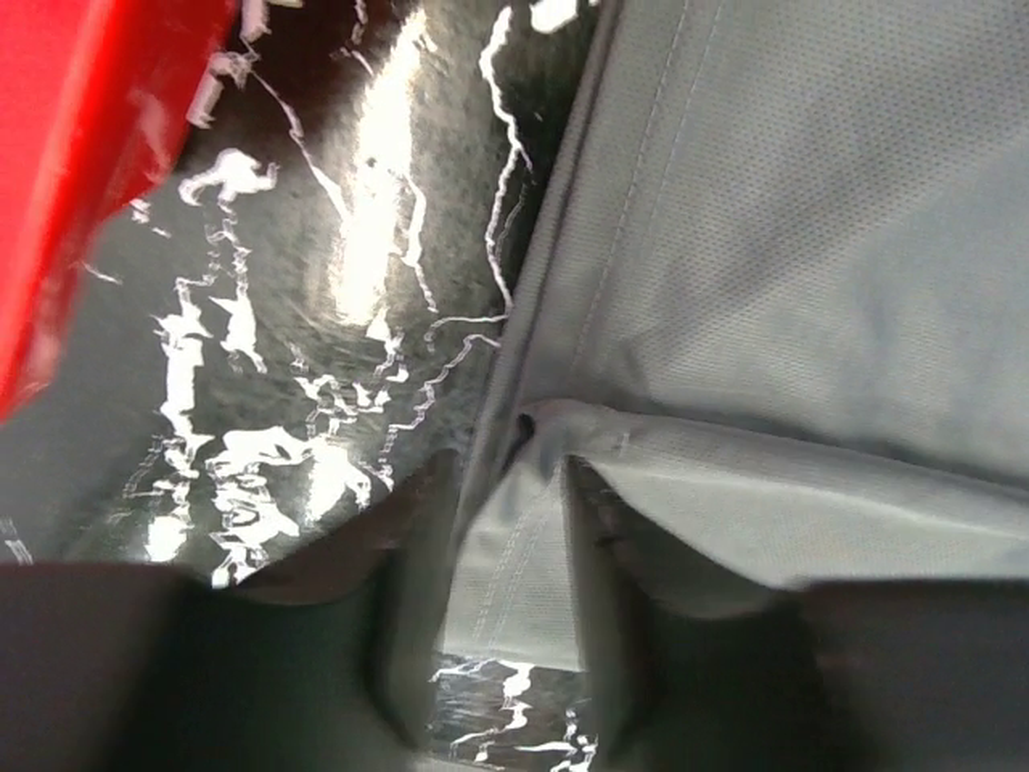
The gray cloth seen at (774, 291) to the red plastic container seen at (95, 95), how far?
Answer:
133 millimeters
